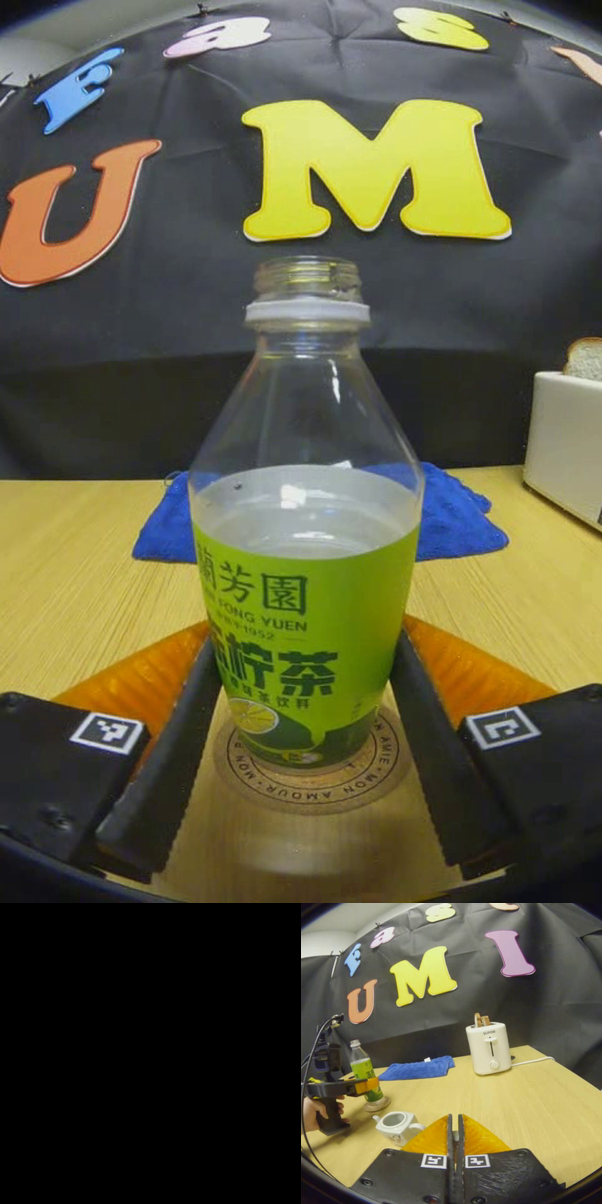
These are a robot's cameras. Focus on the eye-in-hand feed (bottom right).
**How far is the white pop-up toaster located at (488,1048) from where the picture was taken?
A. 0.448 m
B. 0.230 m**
A. 0.448 m

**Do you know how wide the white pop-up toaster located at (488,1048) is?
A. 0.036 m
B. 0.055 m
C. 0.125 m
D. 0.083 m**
C. 0.125 m

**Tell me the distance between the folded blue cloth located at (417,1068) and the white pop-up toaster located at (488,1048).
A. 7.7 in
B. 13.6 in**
B. 13.6 in

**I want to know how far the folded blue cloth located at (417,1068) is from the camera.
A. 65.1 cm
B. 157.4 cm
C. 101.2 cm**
A. 65.1 cm

